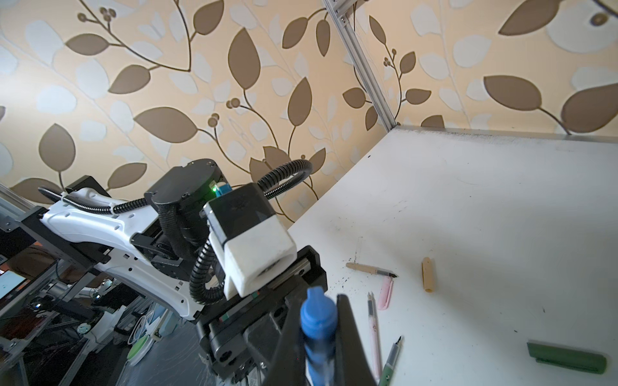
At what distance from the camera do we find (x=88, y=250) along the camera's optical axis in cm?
34.9

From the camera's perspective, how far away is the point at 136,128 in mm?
615

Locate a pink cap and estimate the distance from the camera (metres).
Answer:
(385, 293), 0.397 metres

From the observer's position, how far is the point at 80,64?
21.27 inches

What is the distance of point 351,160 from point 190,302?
688 millimetres

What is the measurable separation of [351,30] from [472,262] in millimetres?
722

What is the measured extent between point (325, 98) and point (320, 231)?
0.45m

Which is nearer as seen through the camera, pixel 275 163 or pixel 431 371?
pixel 431 371

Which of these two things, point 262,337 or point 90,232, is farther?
point 90,232

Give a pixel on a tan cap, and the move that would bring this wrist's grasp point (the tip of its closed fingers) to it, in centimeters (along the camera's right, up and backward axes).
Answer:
(427, 274), offset (19.2, -9.0, -28.0)

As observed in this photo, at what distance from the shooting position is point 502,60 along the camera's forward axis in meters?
0.43

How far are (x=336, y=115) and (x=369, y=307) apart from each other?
0.62m

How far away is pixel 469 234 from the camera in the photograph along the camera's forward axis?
0.39 meters

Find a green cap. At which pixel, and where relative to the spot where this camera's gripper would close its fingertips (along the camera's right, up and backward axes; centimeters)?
(567, 357), offset (26.6, -12.0, -13.5)

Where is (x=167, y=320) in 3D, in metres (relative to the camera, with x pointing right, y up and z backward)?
(-0.526, -0.439, -0.760)

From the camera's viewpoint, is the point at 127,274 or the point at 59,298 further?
the point at 59,298

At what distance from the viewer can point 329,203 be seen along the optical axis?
0.73 metres

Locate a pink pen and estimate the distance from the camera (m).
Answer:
[374, 330], 0.370 m

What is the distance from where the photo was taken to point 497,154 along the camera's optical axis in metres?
0.47

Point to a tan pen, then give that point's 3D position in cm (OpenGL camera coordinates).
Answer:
(369, 269), at (11.0, -16.0, -45.1)

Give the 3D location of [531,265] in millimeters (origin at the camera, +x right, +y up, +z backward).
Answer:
(305, -104, -307)

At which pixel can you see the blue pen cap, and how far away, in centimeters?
(317,317), 7.2 centimeters

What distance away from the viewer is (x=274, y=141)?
759 millimetres
